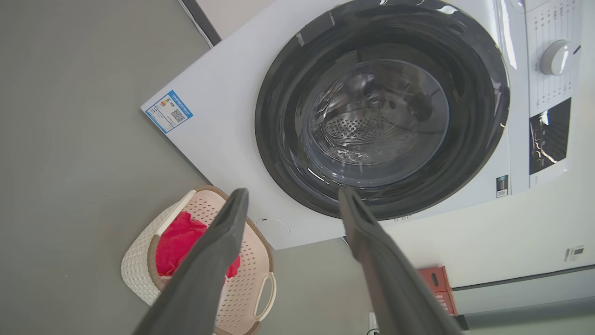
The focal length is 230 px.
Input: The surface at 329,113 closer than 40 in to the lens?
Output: Yes
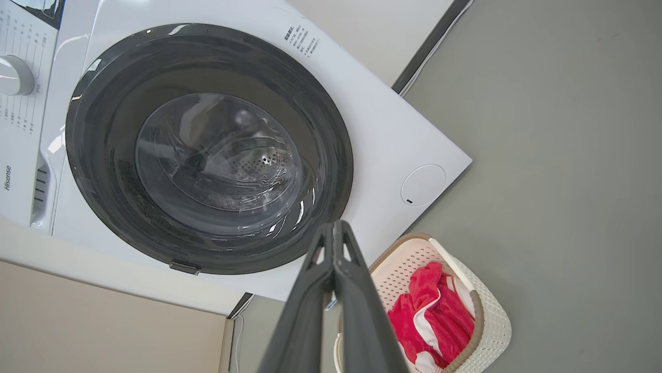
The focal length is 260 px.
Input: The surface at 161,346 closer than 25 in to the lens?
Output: No
